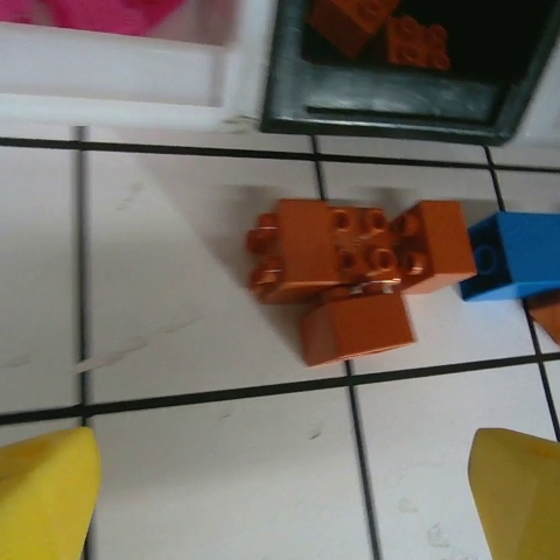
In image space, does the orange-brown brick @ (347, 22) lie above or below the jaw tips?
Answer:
Above.
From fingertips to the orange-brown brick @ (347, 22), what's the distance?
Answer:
Approx. 19.7 centimetres.
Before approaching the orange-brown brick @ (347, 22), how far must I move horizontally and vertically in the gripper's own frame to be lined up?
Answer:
Right by 3.0 centimetres, up by 8.6 centimetres.
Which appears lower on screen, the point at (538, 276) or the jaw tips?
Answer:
The jaw tips.
